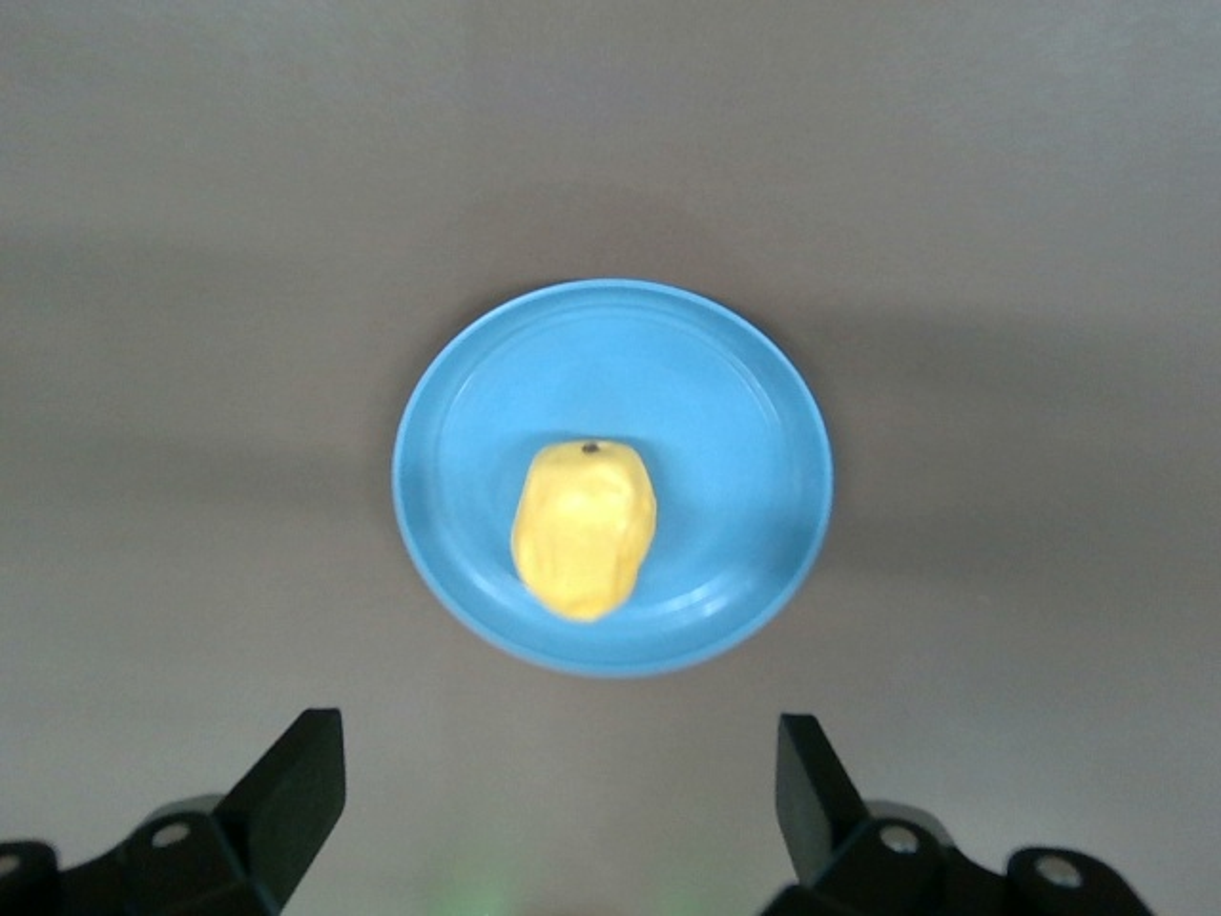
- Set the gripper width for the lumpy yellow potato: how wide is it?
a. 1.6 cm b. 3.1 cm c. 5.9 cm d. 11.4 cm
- c.
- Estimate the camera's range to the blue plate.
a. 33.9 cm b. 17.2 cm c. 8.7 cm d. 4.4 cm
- a.
